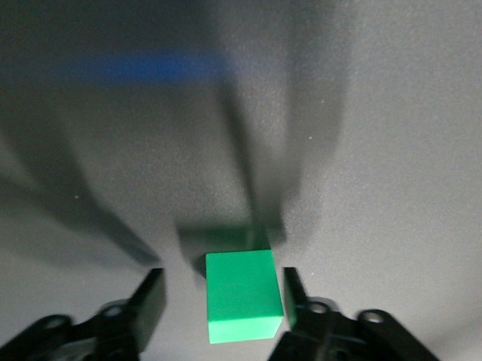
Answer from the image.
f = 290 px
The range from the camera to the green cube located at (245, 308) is 5 in.
